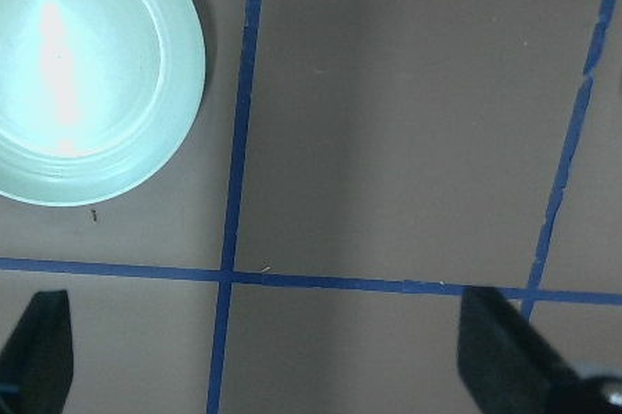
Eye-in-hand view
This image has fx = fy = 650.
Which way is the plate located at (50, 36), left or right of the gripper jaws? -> left
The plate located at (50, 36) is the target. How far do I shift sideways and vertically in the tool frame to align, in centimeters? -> 13 cm to the left, 5 cm up
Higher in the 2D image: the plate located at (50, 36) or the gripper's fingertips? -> the plate located at (50, 36)
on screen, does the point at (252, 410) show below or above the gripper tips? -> below
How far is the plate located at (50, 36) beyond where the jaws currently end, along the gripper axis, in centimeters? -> 28 cm
